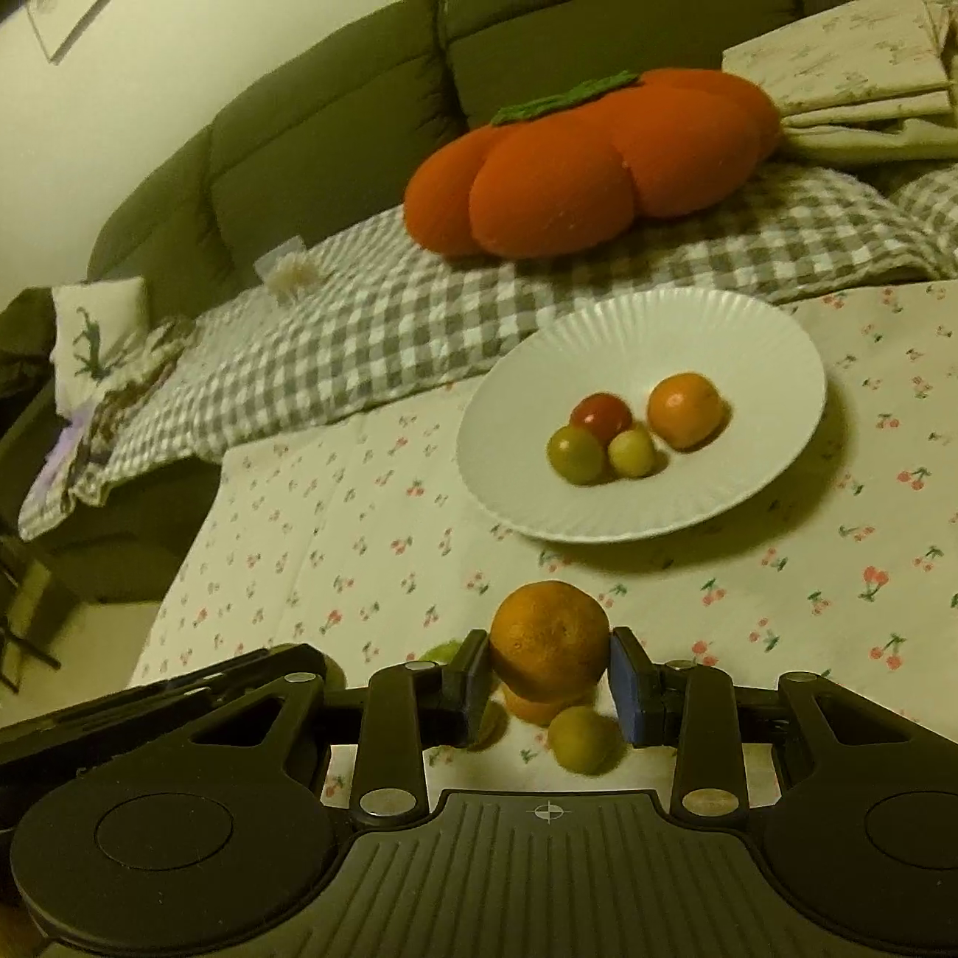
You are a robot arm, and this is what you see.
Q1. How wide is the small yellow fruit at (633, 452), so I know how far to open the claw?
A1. about 2.6cm

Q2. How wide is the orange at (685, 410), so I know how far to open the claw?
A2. about 4.2cm

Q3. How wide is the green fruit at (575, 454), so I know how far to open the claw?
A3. about 3.3cm

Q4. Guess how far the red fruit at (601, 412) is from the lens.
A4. about 30.3cm

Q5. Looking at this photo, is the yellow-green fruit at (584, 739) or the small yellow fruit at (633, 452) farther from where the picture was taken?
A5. the small yellow fruit

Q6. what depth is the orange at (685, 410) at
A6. about 27.9cm

